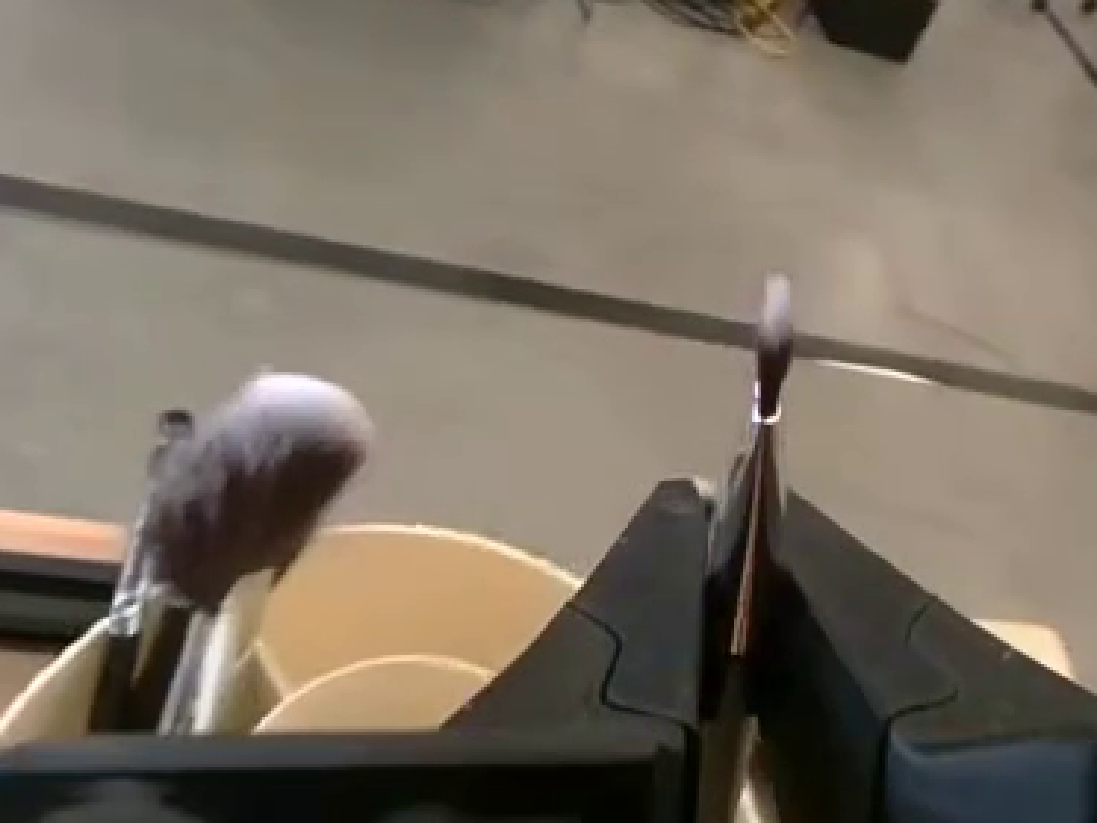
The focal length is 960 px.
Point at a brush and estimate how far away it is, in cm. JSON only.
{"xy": [255, 476], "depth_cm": 16.2}
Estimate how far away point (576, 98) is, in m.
2.17
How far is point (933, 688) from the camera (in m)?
0.06
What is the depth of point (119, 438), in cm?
124.7
